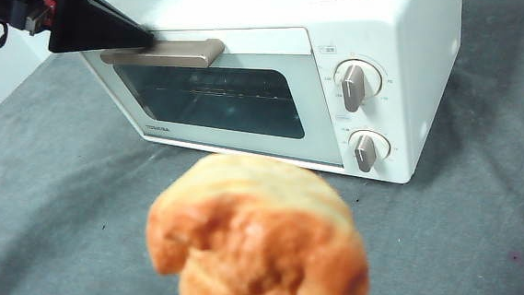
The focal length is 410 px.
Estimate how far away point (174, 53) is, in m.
0.364
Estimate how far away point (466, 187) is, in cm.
40.1
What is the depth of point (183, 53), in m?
0.358
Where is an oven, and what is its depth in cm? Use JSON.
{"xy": [407, 63], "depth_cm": 30.5}
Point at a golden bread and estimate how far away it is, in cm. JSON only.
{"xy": [255, 256], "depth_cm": 7.9}
